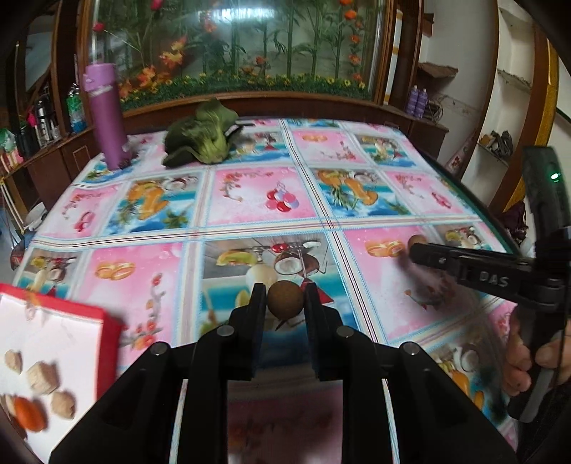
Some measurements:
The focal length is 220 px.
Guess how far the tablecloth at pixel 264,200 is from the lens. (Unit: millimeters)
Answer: 256 mm
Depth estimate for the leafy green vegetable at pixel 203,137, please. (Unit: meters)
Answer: 0.277 m
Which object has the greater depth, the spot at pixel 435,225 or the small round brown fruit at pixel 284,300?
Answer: The spot at pixel 435,225
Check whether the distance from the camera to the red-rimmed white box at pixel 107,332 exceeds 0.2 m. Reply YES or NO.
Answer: NO
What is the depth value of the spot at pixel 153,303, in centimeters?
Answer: 15.2 cm
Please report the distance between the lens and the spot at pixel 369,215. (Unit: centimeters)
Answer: 25.0 cm
